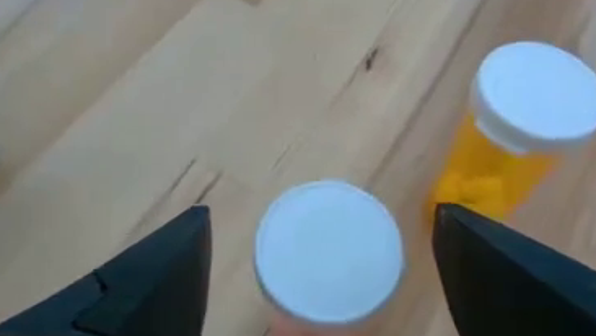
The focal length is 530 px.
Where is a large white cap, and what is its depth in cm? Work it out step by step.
Position in the image: (328, 240)
Edge pixels: (261, 220), (395, 287)
Span in pixels = sqrt((395 - 261)^2 + (287 - 220)^2) = 150 px
Real span ≈ 2.5 cm
Depth = focal length * real span / span in pixels = 530 * 2.5 / 150 = 8.8 cm
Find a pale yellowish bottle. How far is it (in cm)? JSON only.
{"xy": [538, 110], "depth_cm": 10.8}
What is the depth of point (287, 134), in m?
0.179
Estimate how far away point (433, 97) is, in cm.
18.7
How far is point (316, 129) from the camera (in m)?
0.180
